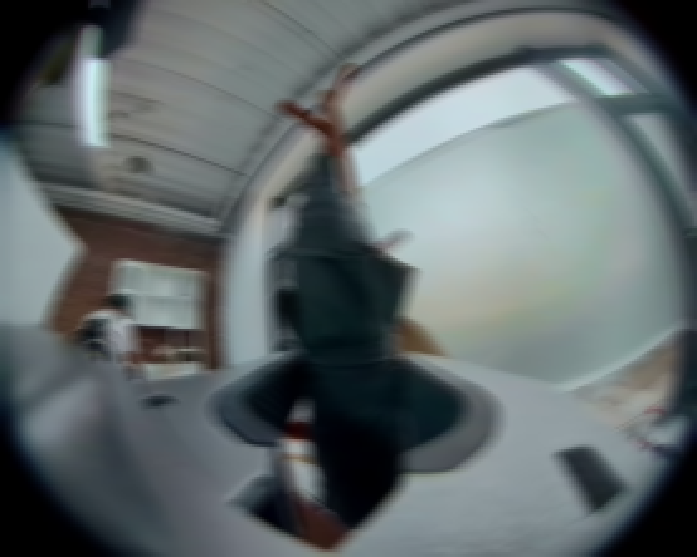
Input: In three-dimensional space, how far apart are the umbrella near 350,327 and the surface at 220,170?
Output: The 3D distance between the umbrella near 350,327 and the surface at 220,170 comes to 2.30 m.
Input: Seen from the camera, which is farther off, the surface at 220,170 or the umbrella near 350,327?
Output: Depth comparison of the surface at 220,170 and the umbrella near 350,327: the farther is the surface at 220,170.
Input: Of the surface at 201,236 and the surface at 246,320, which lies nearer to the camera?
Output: Of the surface at 201,236 and the surface at 246,320, the one in front from the camera's view is the surface at 246,320.
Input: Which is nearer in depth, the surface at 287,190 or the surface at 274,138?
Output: Of the surface at 287,190 and the surface at 274,138, the camera is closer to the surface at 274,138.
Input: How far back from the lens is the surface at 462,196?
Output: The surface at 462,196 sits 0.62 m from the camera.
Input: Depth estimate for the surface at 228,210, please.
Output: In camera coordinates, the surface at 228,210 has a depth of 1.86 m.
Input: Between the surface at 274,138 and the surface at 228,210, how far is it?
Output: Between the surface at 228,210 and the surface at 274,138, the distance is 1.31 m.
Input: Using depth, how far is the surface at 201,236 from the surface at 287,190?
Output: In the real scene, the surface at 201,236 and the surface at 287,190 are separated by 1.55 m, point to point.
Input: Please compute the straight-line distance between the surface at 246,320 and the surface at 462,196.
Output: The distance separating the surface at 246,320 and the surface at 462,196 is roughly 1.62 m.
